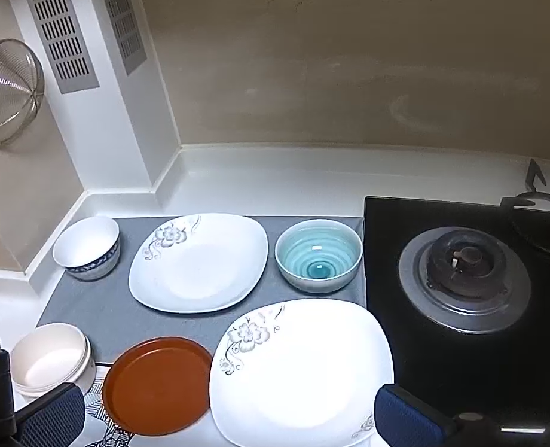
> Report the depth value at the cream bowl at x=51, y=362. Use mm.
Approximately 544 millimetres.
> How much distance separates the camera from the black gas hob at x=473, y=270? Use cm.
Approximately 58.5 centimetres.
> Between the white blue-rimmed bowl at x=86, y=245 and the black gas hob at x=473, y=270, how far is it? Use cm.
Approximately 59.2 centimetres.
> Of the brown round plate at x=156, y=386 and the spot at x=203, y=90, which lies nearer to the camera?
The brown round plate at x=156, y=386.
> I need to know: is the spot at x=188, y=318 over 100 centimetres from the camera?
No.
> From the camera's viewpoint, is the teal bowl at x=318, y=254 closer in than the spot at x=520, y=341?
No.
